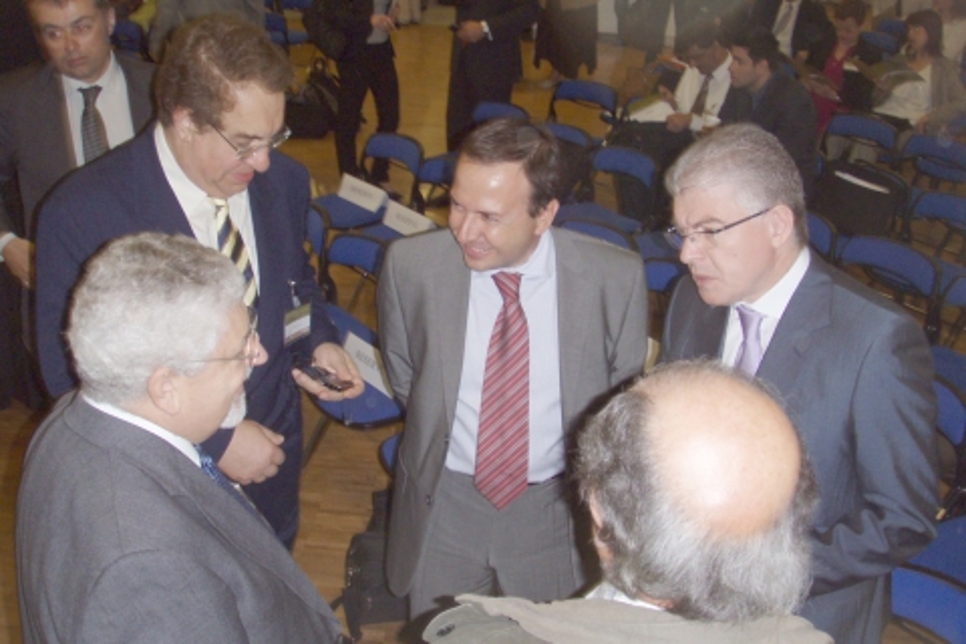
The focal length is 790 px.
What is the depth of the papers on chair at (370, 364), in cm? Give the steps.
Opposite edges: (350, 331), (390, 398)
Real size ≈ 34.6 cm
Apparent size = √((390 − 350)² + (398 − 331)²) = 78 px
Depth = focal length × real size ÷ apparent size = 790 × 34.6 ÷ 78 = 350.4 cm
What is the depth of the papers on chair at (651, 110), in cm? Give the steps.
Opposite edges: (631, 120), (669, 103)
Real size ≈ 32.9 cm
Apparent size = √((669 − 631)² + (120 − 103)²) = 42 px
Depth = focal length × real size ÷ apparent size = 790 × 32.9 ÷ 42 = 618.8 cm
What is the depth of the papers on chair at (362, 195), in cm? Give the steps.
Opposite edges: (340, 183), (384, 203)
Real size ≈ 31.6 cm
Apparent size = √((384 − 340)² + (203 − 183)²) = 48 px
Depth = focal length × real size ÷ apparent size = 790 × 31.6 ÷ 48 = 520.1 cm
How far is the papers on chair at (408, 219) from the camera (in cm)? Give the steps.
Opposite edges: (386, 203), (434, 227)
Real size ≈ 32.5 cm
Apparent size = √((434 − 386)² + (227 − 203)²) = 54 px
Depth = focal length × real size ÷ apparent size = 790 × 32.5 ÷ 54 = 475.5 cm
